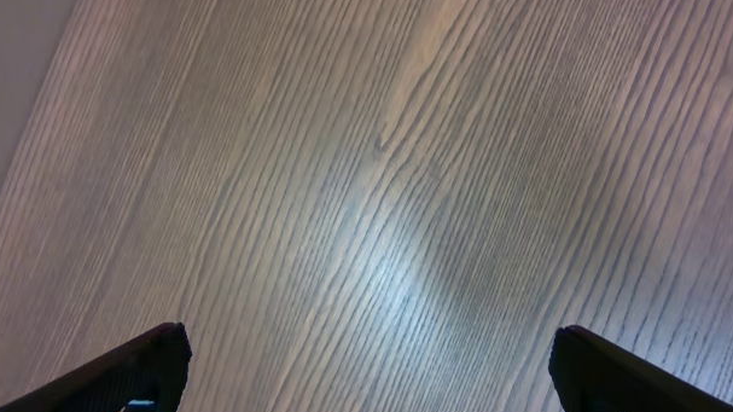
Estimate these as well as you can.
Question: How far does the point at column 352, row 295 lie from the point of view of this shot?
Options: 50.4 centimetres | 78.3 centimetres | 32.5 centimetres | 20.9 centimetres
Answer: 32.5 centimetres

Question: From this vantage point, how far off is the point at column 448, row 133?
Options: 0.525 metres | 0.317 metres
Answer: 0.317 metres

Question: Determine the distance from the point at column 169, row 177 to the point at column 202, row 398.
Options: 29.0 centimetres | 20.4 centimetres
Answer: 20.4 centimetres

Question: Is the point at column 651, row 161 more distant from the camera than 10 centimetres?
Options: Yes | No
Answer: Yes

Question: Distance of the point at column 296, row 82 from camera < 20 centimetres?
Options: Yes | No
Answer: No

